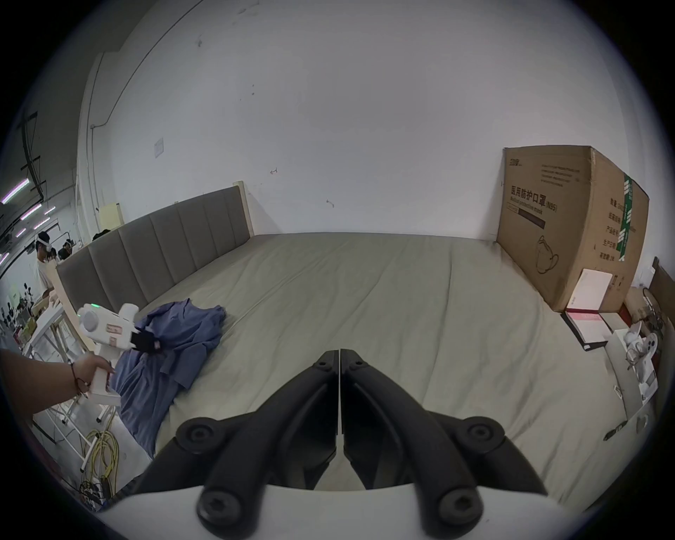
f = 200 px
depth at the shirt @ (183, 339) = 428 mm
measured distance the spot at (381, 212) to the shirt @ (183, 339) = 1007 mm
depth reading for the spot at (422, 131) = 745 mm
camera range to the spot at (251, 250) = 1018 mm
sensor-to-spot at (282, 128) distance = 914 mm
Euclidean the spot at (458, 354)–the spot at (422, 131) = 941 mm
